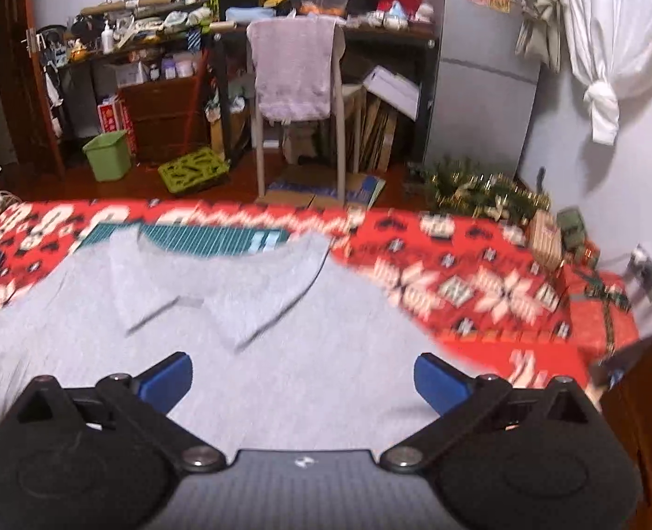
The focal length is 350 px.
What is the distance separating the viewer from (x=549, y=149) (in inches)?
53.34

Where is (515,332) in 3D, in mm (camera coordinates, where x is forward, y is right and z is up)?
(324, 204, -70)

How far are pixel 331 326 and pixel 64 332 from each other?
0.29 metres

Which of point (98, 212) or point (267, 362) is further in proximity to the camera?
point (98, 212)

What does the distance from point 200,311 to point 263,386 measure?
0.360 feet

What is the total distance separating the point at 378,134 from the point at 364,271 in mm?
1420

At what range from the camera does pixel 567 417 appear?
2.76 inches

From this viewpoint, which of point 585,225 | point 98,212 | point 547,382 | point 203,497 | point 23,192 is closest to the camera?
point 203,497

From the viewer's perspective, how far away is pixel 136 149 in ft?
5.82

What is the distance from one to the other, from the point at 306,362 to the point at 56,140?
2315 millimetres

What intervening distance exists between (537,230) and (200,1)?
1963mm

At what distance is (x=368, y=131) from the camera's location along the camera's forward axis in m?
1.58

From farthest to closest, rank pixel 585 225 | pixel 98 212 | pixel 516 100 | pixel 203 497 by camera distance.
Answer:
pixel 516 100 > pixel 585 225 > pixel 98 212 > pixel 203 497

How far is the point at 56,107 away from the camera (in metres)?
1.46

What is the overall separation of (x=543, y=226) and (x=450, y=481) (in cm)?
130.1

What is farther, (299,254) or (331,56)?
(331,56)

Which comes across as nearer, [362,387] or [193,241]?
[362,387]

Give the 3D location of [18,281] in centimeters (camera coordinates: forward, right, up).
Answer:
(34.5, -43.7, -2.2)

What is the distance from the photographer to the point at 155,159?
1783 millimetres

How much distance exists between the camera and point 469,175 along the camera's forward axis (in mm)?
1451

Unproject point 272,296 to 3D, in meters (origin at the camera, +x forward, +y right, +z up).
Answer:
(0.344, -0.054, -0.032)

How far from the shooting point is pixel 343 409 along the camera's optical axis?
0.26m

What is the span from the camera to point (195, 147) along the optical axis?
173.0 centimetres
